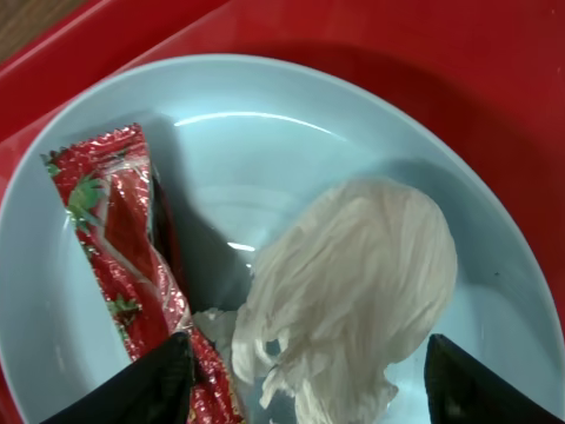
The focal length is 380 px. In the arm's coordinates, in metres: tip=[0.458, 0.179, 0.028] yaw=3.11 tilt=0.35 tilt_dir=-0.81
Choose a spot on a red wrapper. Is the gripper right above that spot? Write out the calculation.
Red wrapper: pixel (130, 265)
Going straight down, the gripper lands at: (308, 348)
Offset right in the image ~ -0.062 m
Offset up in the image ~ 0.012 m
Image right, in the arm's axes = (cos(yaw), sin(yaw)) = (cos(3.11), sin(3.11)) = (-1.000, 0.032)
Image up, in the arm's axes = (-sin(yaw), cos(yaw)) = (-0.032, -1.000)
Move = offset right * image right + offset up * image up = -0.062 * (-1.000, 0.032) + 0.012 * (-0.032, -1.000) = (0.062, -0.014) m
Goal = tip + move = (0.458, 0.179) + (0.062, -0.014) = (0.520, 0.165) m
Length of the move = sqrt(0.062**2 + (-0.014)**2) = 0.064 m
Lined up (within 0.02 m)? 0.064 >= 0.02, so no
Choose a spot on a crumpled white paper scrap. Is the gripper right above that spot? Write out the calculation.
Crumpled white paper scrap: pixel (347, 289)
Going straight down, the gripper lands at: (308, 348)
Offset right in the image ~ 0.009 m
Offset up in the image ~ 0.014 m
Image right, in the arm's axes = (cos(yaw), sin(yaw)) = (cos(3.11), sin(3.11)) = (-1.000, 0.032)
Image up, in the arm's axes = (-sin(yaw), cos(yaw)) = (-0.032, -1.000)
Move = offset right * image right + offset up * image up = 0.009 * (-1.000, 0.032) + 0.014 * (-0.032, -1.000) = (-0.009, -0.014) m
Goal = tip + move = (0.458, 0.179) + (-0.009, -0.014) = (0.449, 0.165) m
Length of the move = sqrt((-0.009)**2 + (-0.014)**2) = 0.017 m
Lined up (within 0.02 m)? 0.017 < 0.02, so yes
